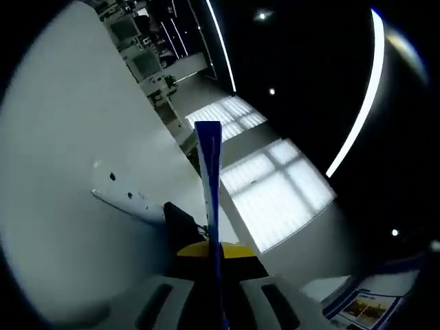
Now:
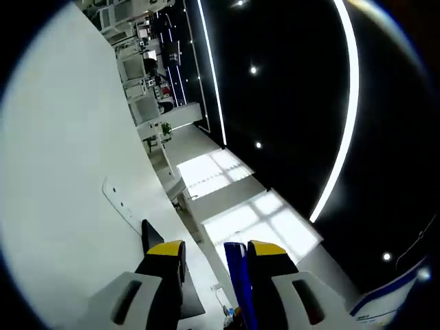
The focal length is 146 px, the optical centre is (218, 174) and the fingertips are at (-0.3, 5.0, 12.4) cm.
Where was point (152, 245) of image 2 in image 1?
[183, 241]
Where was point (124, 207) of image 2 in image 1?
[135, 197]
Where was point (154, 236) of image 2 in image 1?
[184, 222]
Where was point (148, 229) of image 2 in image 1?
[175, 213]
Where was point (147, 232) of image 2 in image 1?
[173, 218]
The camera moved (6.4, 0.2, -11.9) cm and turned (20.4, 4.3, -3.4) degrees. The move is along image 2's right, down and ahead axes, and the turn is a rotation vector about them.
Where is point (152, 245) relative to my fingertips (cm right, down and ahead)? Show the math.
Match in image 1: (183, 241)
Lens distortion: too large to triangulate
Estimated depth ≈ 27.8 cm
Right of the camera ≈ -14.8 cm
Down from the camera ≈ 15.9 cm
From the fingertips = (right, down, depth) − fingertips = (-14.8, 15.9, 27.8) − (-0.3, 5.0, 12.4) = (-14.5, 10.9, 15.4) cm
Is that point where the fingertips would close? no
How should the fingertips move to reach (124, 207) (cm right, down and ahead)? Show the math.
Match in image 1: (135, 197)
Lens distortion: too large to triangulate
Estimated depth ≈ 26.1 cm
Right of the camera ≈ -20.1 cm
Down from the camera ≈ 7.1 cm
From the fingertips = (right, down, depth) − fingertips = (-20.1, 7.1, 26.1) − (-0.3, 5.0, 12.4) = (-19.8, 2.1, 13.7) cm
Is that point where the fingertips would close? no
